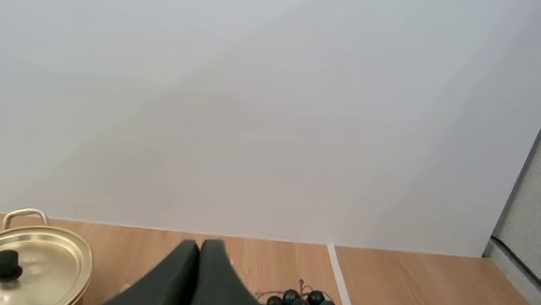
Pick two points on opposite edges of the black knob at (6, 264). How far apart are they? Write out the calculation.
Physical size ≈ 3.2 cm
Edge pixels: (6, 249), (7, 280)
Size in pixels = √((7 - 6)² + (280 - 249)²) = 31 px
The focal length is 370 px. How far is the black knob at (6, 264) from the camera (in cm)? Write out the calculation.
Depth = focal length · physical size / size in pixels = 370 · 3.2 / 31 = 38.2 cm
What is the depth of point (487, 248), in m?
0.60
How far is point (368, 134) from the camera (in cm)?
51.8
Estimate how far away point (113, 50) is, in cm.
47.8
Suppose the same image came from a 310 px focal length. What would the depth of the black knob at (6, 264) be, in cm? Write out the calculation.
Depth = focal length · physical size / size in pixels = 310 · 3.2 / 31 = 32.0 cm
